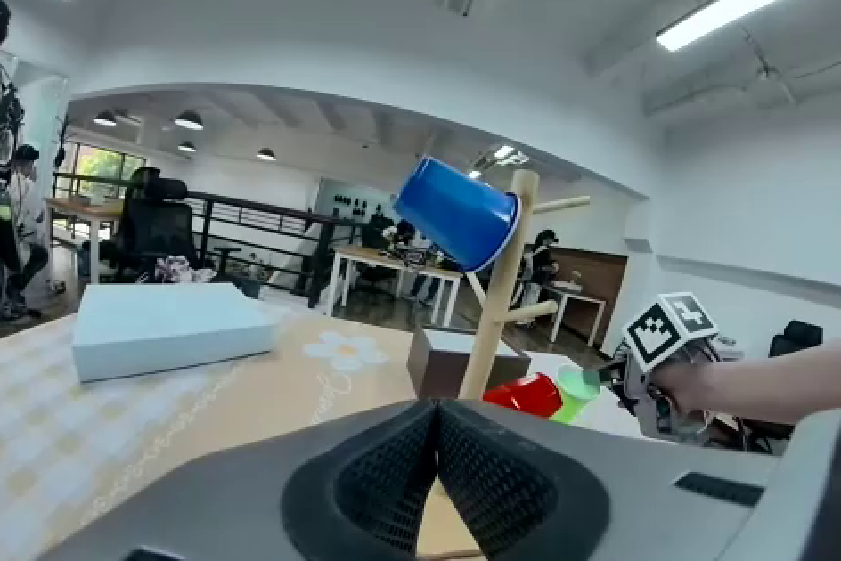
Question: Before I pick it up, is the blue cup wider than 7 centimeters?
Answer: No.

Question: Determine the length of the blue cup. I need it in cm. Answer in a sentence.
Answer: I'd say 7.7 centimeters.

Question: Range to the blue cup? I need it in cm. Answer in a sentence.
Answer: I'd say 17.3 centimeters.

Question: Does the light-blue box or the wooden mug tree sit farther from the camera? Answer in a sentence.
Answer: It's the light-blue box.

